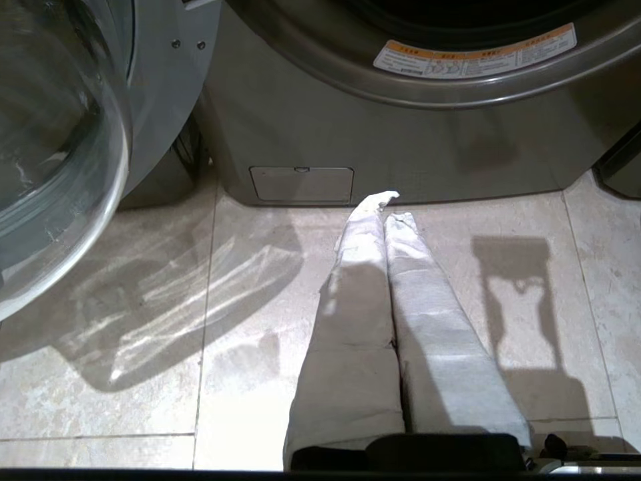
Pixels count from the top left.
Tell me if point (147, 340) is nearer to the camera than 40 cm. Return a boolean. False
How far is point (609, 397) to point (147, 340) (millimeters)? 754 mm.
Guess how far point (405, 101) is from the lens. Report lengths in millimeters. 543 mm.
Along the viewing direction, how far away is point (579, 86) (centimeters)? 52.9 cm.
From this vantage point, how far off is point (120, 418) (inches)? 26.6 in.
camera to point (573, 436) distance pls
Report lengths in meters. 0.652 m.
